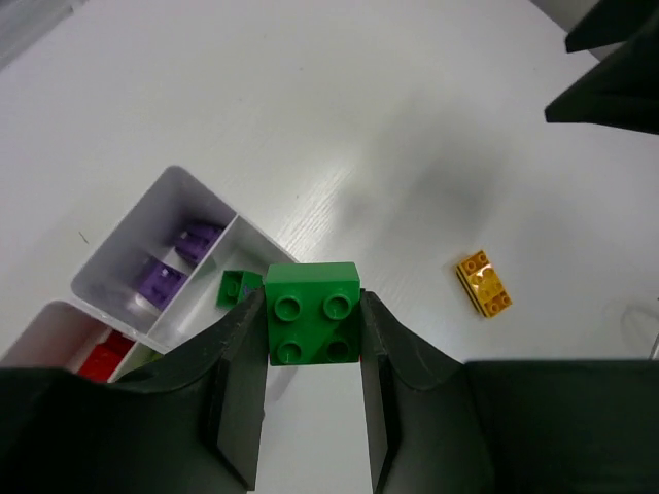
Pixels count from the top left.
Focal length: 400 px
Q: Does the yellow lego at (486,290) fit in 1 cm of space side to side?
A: no
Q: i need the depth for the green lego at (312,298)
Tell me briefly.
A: Close to 14 cm.
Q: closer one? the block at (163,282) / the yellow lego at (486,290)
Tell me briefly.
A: Looks like the block.
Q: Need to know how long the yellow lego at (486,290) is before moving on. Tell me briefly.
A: Approximately 6 cm.
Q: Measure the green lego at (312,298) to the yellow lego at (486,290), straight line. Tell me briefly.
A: I get 31 cm.
